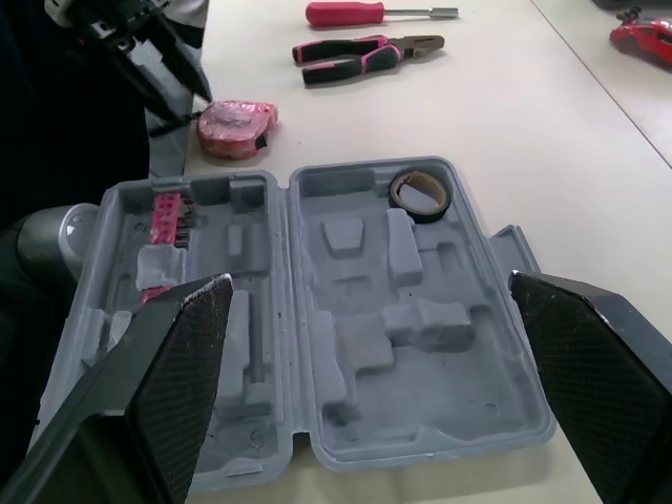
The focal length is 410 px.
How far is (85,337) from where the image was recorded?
0.232 meters

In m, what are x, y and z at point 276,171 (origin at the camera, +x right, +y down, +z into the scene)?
(-0.051, -0.063, 0.329)

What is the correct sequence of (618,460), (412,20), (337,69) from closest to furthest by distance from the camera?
(618,460), (337,69), (412,20)

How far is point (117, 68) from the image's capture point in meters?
0.319

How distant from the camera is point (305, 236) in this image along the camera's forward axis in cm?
28.1

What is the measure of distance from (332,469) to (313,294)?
10.1 cm

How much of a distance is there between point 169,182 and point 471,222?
21.2 cm

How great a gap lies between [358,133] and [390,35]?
0.576 ft

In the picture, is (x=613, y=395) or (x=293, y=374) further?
(x=293, y=374)

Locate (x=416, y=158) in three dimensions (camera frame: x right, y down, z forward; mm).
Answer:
(56, -68, 305)

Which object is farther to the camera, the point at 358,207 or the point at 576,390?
the point at 358,207

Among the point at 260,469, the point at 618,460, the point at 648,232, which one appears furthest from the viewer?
the point at 648,232

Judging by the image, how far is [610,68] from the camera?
1.364 ft

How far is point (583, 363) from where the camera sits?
0.235 feet

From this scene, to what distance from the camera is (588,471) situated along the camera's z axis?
72mm

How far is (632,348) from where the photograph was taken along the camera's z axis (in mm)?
61

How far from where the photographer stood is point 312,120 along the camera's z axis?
0.369 meters

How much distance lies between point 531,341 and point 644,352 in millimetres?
31

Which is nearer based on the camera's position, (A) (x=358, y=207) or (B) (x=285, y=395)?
(B) (x=285, y=395)

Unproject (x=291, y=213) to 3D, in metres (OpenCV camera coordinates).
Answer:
(-0.034, -0.025, 0.283)

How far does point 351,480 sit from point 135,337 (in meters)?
0.164

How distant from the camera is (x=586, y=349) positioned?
0.071 m

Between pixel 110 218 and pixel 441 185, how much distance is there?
236 mm
